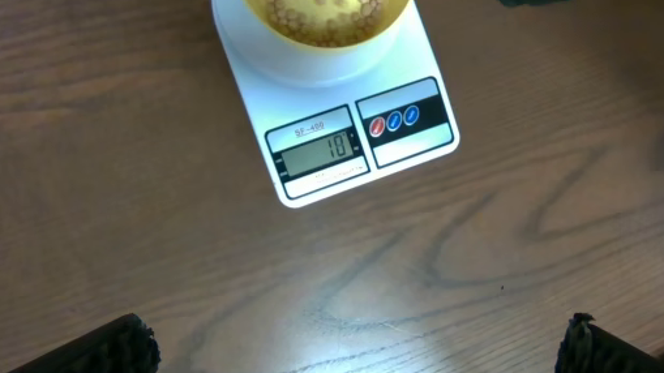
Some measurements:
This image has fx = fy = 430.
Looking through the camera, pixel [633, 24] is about 36.8 cm away.
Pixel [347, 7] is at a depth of 31.0 cm.
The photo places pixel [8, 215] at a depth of 33.2 cm.
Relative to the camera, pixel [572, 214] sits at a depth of 35.3 cm.
